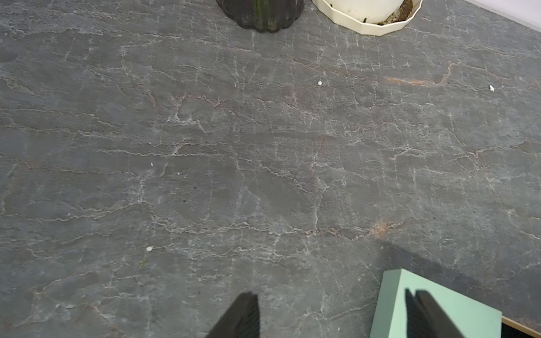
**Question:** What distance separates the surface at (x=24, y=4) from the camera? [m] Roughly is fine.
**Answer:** Somewhere near 0.32 meters.

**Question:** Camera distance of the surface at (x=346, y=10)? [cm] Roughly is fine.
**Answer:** The camera is 32 centimeters from the surface at (x=346, y=10).

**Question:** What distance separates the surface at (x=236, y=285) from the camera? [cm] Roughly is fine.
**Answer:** Roughly 25 centimeters from the viewpoint.

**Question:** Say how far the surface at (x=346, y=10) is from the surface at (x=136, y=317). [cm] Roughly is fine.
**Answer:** Around 34 centimeters, point to point.

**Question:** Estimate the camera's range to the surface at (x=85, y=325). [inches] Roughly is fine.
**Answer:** Its depth is about 9 inches.

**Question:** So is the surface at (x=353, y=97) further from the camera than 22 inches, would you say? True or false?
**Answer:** false

